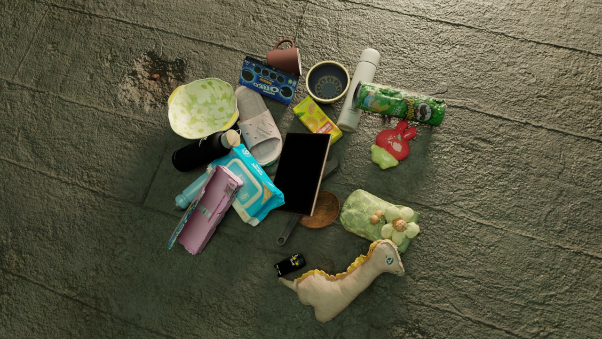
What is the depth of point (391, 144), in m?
1.058
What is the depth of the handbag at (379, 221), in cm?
100.5
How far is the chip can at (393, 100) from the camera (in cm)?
106.2
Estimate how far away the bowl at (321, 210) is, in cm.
106.7
